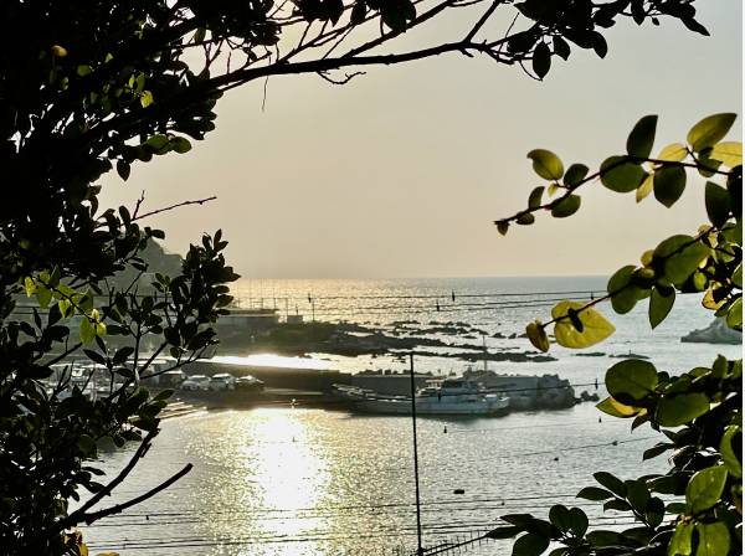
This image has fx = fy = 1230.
**Question:** What's the z-distance of the thin twig at (x=175, y=206) from the camera?
a: 4.41 m
b: 2.76 m
**Answer:** b: 2.76 m

**Question:** Depth to the silhouetted branch at (x=138, y=498), please.
a: 5.21 m
b: 10.16 m
c: 19.82 m
d: 2.67 m
**Answer:** d: 2.67 m

**Question:** Give an estimate of the distance between the thin twig at (x=175, y=206) and the silhouetted branch at (x=138, y=498).
a: 0.65 m
b: 0.31 m
c: 0.07 m
d: 0.15 m
**Answer:** a: 0.65 m

**Question:** what depth is the surface at (x=694, y=148) at
a: 2.44 m
b: 5.05 m
**Answer:** a: 2.44 m

